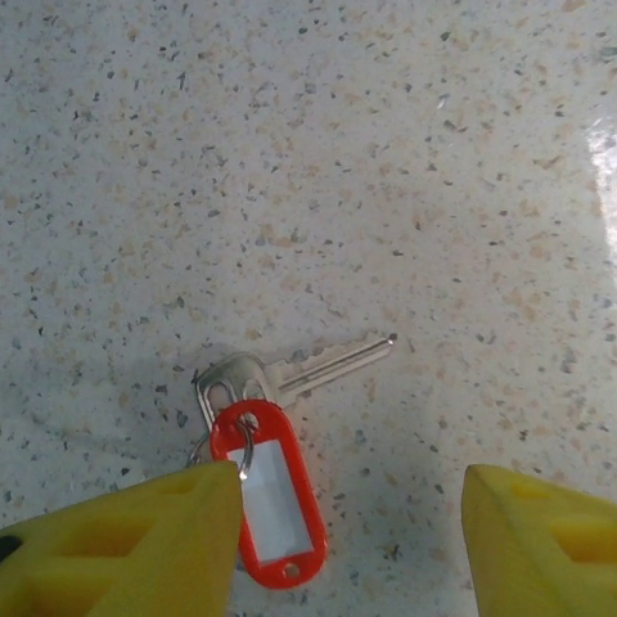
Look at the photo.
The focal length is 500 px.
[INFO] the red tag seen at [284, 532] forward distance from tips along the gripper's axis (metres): 0.020
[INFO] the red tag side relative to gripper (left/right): left
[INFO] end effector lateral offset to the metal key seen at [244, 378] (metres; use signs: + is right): -0.028
